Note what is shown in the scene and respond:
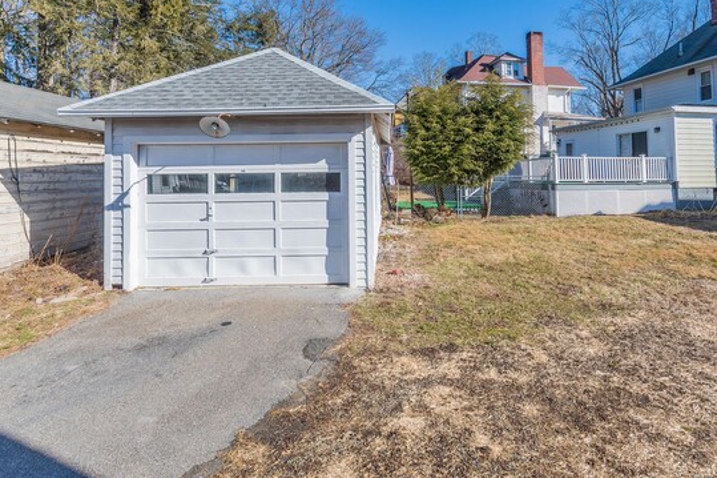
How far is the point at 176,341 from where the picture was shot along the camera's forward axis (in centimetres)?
489

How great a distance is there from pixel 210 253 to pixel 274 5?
25721mm

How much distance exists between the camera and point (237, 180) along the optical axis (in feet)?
22.2

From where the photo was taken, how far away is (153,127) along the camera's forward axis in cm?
660

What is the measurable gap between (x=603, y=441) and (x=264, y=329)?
11.5ft

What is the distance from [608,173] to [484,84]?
4990 mm

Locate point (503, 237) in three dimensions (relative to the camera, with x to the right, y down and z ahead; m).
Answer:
(3.33, -0.04, 10.27)

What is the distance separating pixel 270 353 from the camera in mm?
4508

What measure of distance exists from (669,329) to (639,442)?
269 centimetres

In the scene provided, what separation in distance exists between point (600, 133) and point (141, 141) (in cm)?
1708

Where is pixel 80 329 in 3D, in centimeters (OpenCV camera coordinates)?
(-327, 106, 534)

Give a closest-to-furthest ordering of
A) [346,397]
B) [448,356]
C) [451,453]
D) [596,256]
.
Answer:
[451,453], [346,397], [448,356], [596,256]

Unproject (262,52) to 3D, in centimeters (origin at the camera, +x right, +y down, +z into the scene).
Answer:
(-170, -331, 792)

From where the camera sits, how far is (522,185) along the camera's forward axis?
599 inches

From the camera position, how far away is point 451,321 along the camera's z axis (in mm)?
5260

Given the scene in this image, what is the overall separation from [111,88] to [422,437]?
56.5 feet

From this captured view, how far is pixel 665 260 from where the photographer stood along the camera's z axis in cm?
804

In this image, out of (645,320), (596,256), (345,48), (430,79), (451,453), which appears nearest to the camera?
(451,453)

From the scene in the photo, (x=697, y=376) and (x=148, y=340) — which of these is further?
(x=148, y=340)

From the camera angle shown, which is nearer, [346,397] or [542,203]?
[346,397]

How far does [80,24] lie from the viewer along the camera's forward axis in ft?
47.9

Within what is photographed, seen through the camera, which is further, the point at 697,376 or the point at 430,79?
the point at 430,79

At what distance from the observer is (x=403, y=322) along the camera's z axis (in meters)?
5.28
